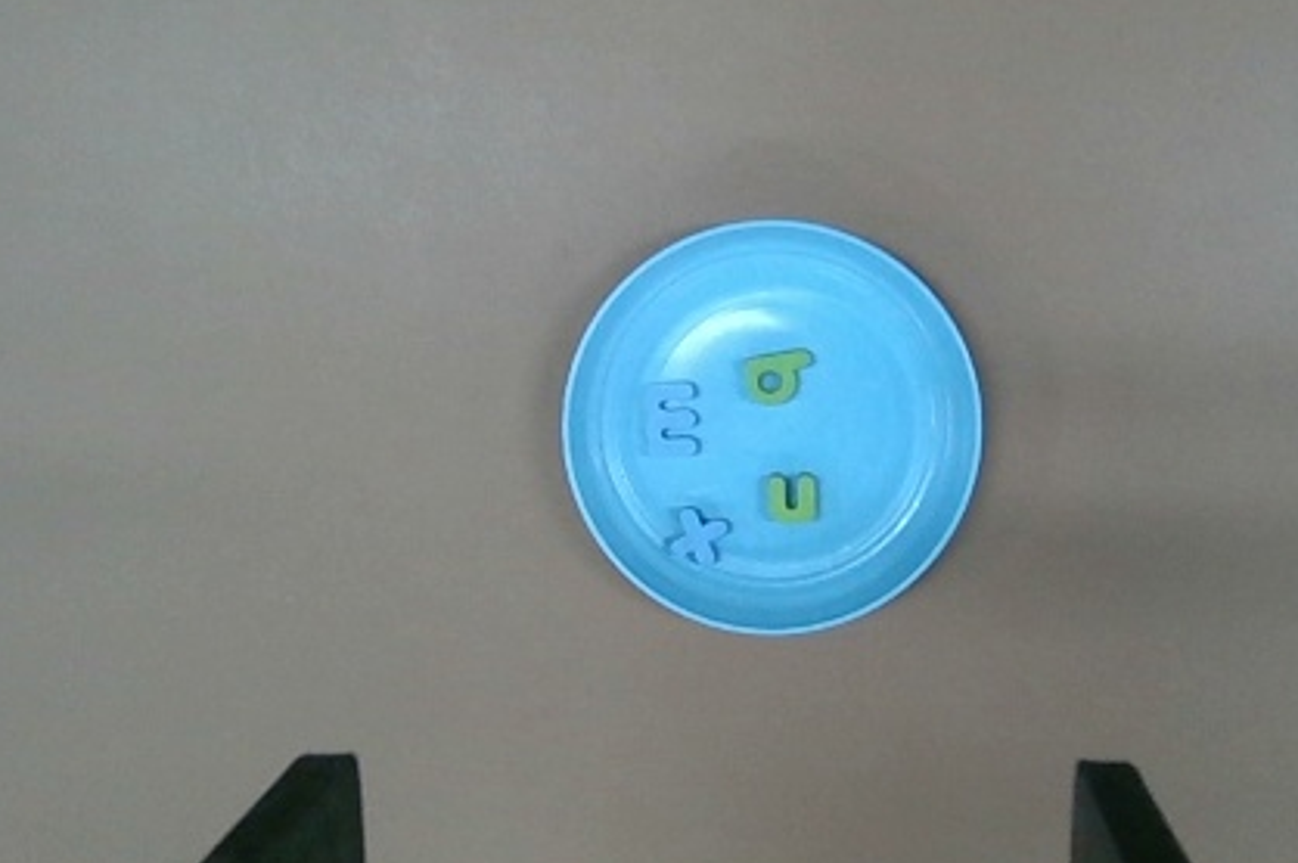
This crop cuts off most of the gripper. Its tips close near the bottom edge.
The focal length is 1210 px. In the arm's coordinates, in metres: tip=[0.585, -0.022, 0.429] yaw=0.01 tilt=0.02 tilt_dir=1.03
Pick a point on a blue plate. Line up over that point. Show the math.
Blue plate: at (771, 408)
Where the gripper would land: (763, 437)
Gap right in the picture: about 0.004 m
Gap up in the picture: about 0.015 m
Picture right, in the arm's axes = (cos(yaw), sin(yaw)) = (cos(0.01), sin(0.01)) = (1.000, 0.010)
Picture up, in the arm's axes = (-sin(yaw), cos(yaw)) = (-0.010, 1.000)
Move = gap right * picture right + gap up * picture up = 0.004 * (1.000, 0.010) + 0.015 * (-0.010, 1.000) = (0.004, 0.015) m
Goal = tip + move = (0.585, -0.022) + (0.004, 0.015) = (0.589, -0.007) m
Distance to move = sqrt(0.004^2 + 0.015^2) = 0.016 m
Lined up already (within 0.02 m)? 0.016 < 0.02, so yes
